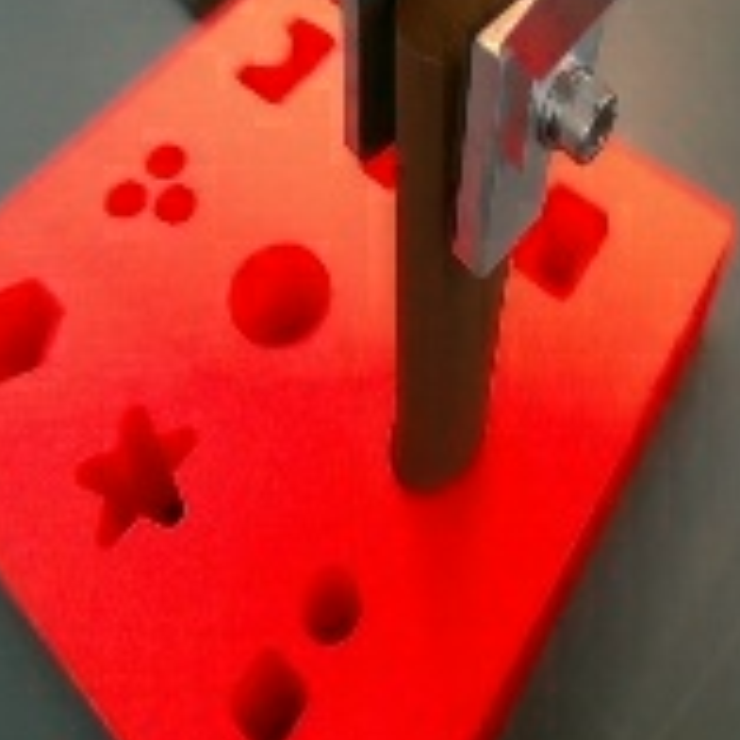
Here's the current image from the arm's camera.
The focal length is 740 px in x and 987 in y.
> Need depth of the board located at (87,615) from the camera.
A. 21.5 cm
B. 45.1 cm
A
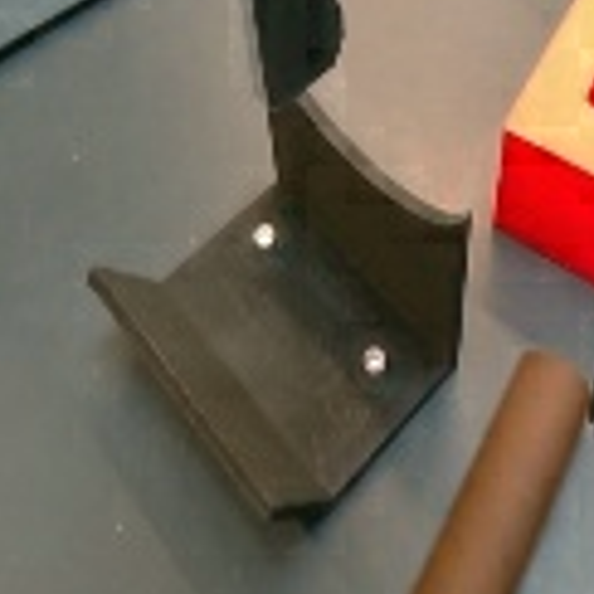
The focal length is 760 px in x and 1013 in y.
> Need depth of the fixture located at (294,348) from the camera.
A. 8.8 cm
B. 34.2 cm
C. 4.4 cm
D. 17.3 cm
B
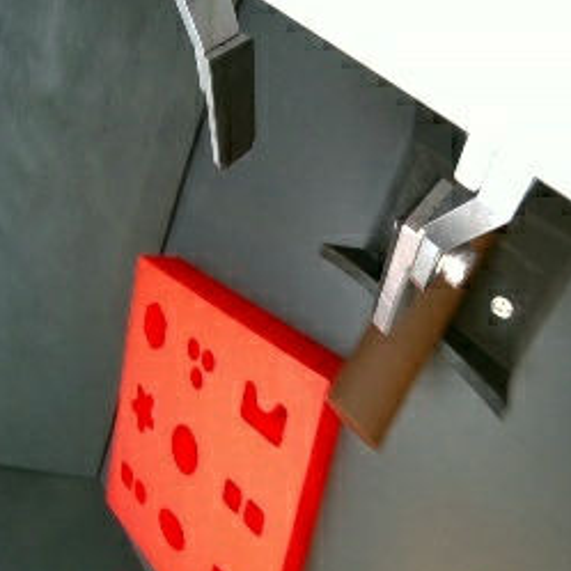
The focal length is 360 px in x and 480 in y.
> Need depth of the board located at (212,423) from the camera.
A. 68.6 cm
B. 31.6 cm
B
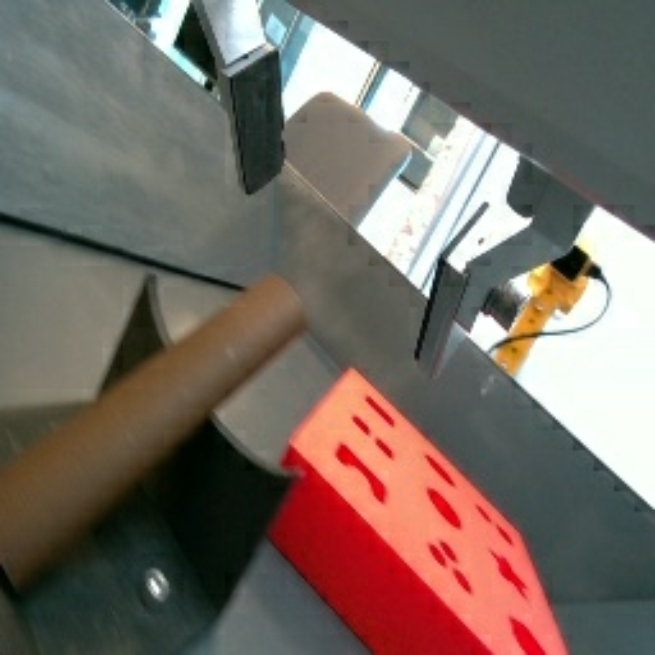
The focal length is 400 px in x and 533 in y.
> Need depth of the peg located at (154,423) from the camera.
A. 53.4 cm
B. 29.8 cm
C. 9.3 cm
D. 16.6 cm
D
